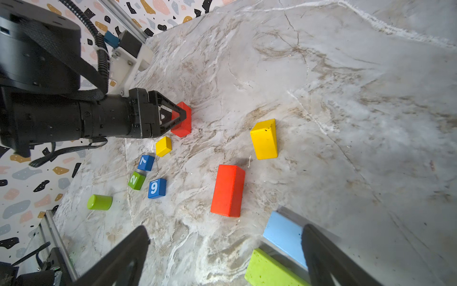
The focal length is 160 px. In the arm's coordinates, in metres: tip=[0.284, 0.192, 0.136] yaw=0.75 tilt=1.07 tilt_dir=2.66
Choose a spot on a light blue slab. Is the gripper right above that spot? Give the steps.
Light blue slab: pixel (284, 235)
Where the gripper would land: (274, 234)
Error right in the image ~ 0.010 m
Error up in the image ~ -0.001 m
Image right, in the arm's axes = (cos(yaw), sin(yaw)) = (cos(0.75), sin(0.75)) = (0.732, 0.682)
Image up, in the arm's axes = (-sin(yaw), cos(yaw)) = (-0.682, 0.732)
Move = error right * image right + error up * image up = 0.010 * (0.732, 0.682) + (-0.001) * (-0.682, 0.732) = (0.008, 0.006) m
Goal = tip + move = (0.284, 0.192) + (0.008, 0.006) = (0.292, 0.198) m
Length of the move = sqrt(0.008**2 + 0.006**2) = 0.010 m
Lined up (within 0.02 m)? 0.010 < 0.02, so yes
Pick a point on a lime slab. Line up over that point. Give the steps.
Lime slab: pixel (270, 270)
Where the gripper would land: (274, 234)
Error right in the image ~ -0.010 m
Error up in the image ~ -0.031 m
Image right, in the arm's axes = (cos(yaw), sin(yaw)) = (cos(0.75), sin(0.75)) = (0.732, 0.682)
Image up, in the arm's axes = (-sin(yaw), cos(yaw)) = (-0.682, 0.732)
Move = error right * image right + error up * image up = -0.010 * (0.732, 0.682) + (-0.031) * (-0.682, 0.732) = (0.014, -0.030) m
Goal = tip + move = (0.284, 0.192) + (0.014, -0.030) = (0.298, 0.162) m
Length of the move = sqrt(0.014**2 + (-0.030)**2) = 0.033 m
Lined up before the move (within 0.02 m)? 0.033 >= 0.02, so no
